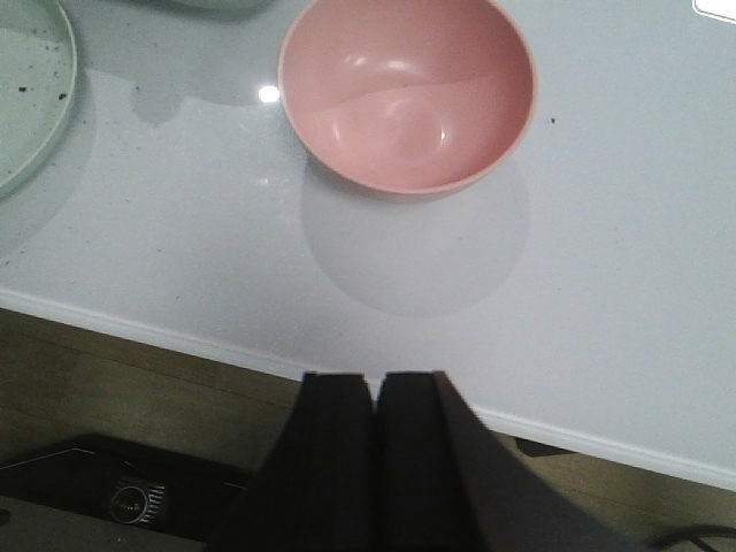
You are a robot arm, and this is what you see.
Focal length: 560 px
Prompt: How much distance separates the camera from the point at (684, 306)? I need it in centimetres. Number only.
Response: 32.9

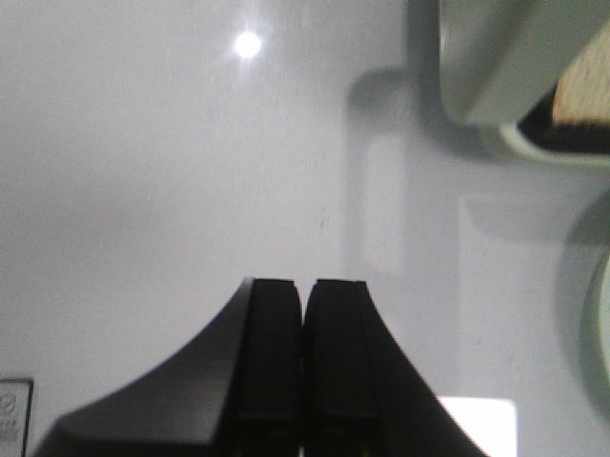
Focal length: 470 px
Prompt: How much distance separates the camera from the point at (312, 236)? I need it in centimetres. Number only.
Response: 31.6

